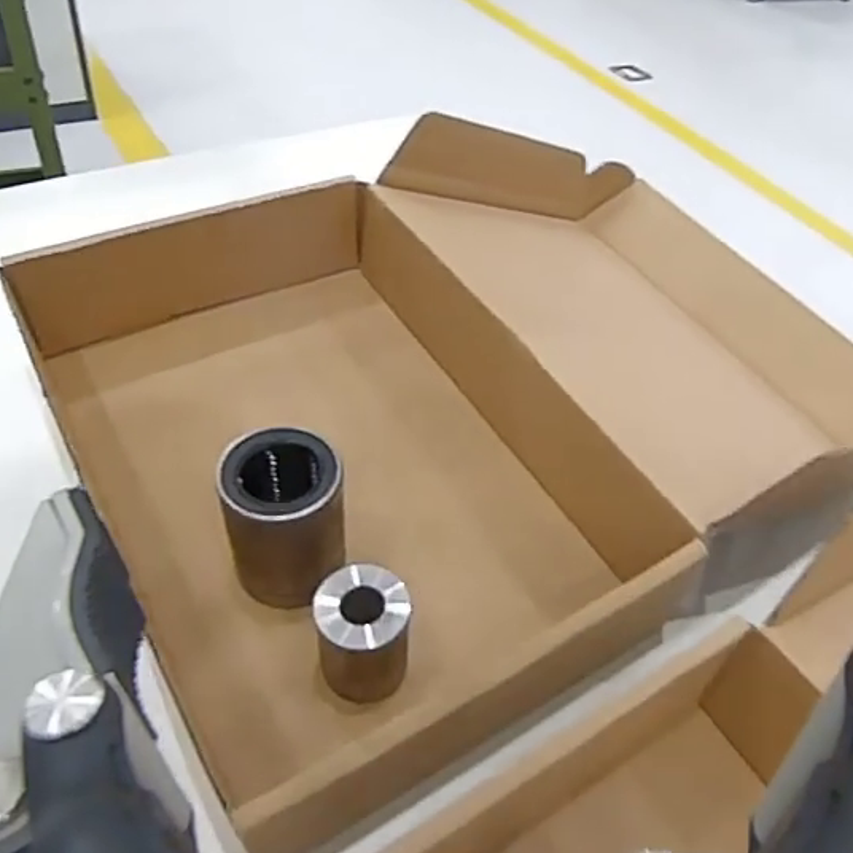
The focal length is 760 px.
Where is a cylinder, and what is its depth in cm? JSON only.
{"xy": [363, 608], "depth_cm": 31.1}
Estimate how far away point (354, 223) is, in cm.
49.1
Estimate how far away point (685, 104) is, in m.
2.152
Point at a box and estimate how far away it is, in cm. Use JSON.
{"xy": [583, 420], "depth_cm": 37.0}
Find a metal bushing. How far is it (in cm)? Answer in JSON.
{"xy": [279, 479], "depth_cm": 32.8}
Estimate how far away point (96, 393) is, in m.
0.415
